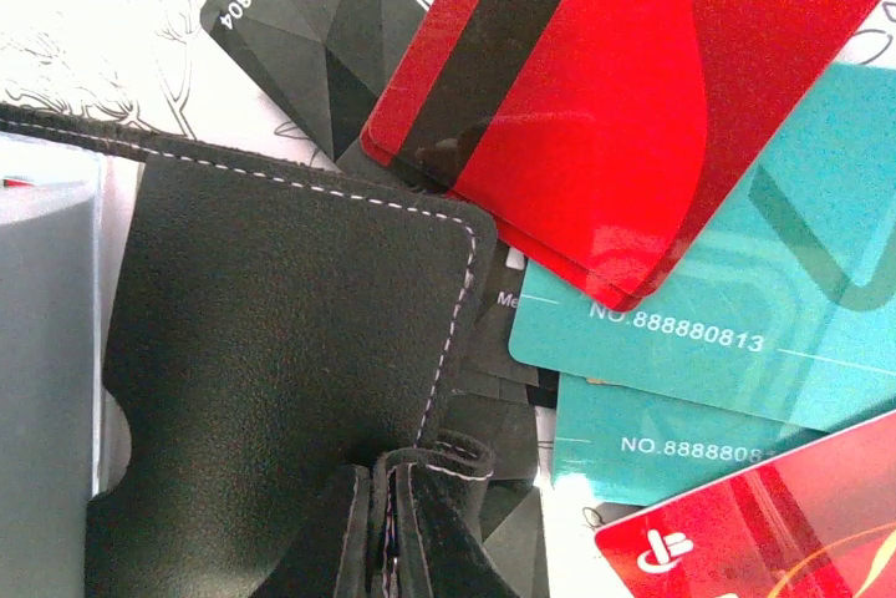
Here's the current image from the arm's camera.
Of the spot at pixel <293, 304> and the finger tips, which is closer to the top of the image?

The spot at pixel <293, 304> is closer to the top edge than the finger tips.

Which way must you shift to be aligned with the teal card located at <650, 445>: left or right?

I'm going with right.

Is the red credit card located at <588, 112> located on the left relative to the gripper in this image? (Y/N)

N

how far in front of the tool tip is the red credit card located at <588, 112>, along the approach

17 mm ahead.

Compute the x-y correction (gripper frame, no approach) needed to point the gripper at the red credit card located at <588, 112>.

It's 30 mm right and 63 mm up.

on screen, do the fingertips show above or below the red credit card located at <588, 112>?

The fingertips appear below the red credit card located at <588, 112> in the image.

